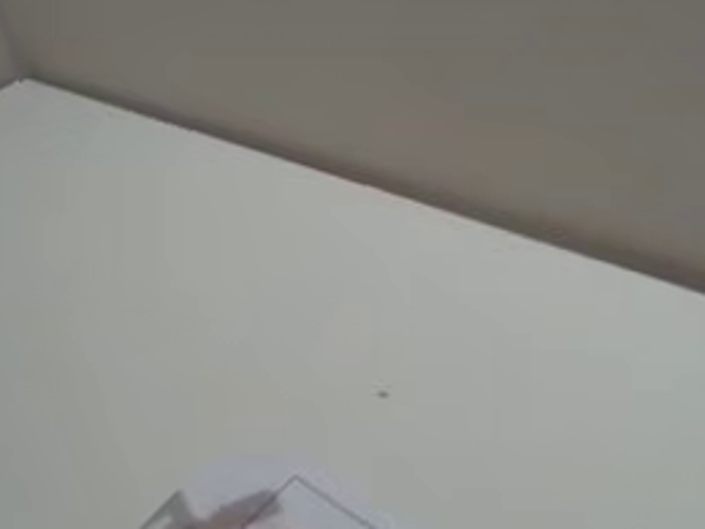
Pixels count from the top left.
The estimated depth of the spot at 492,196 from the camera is 38 centimeters.
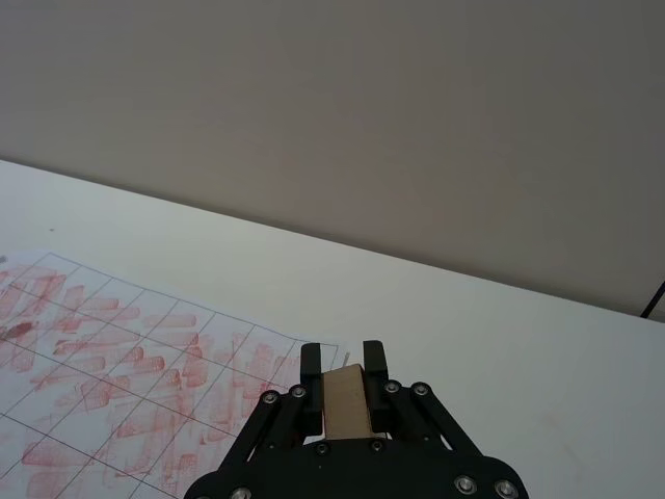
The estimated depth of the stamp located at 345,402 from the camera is 15 centimeters.
